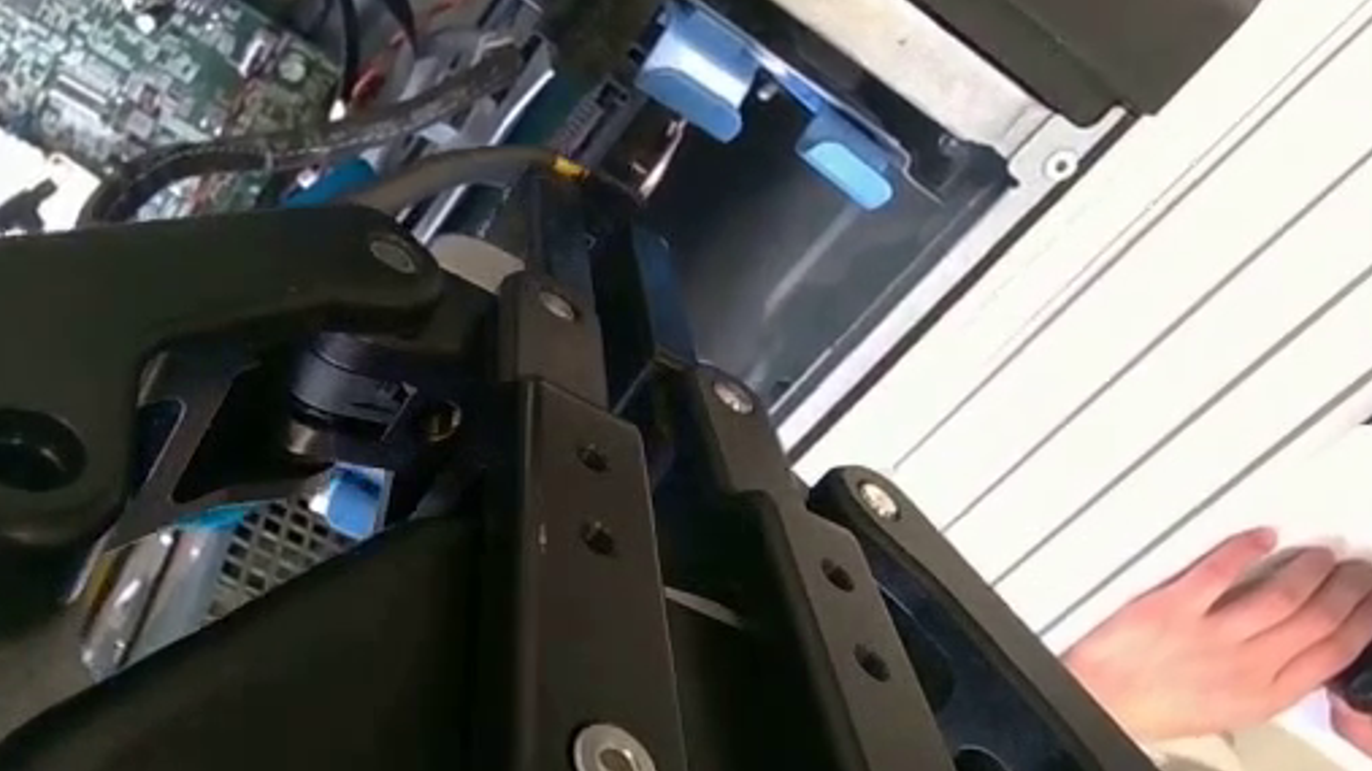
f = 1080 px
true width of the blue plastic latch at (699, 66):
0.6 inches.
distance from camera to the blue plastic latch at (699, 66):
6.3 inches.
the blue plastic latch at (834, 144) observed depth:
6.6 inches.
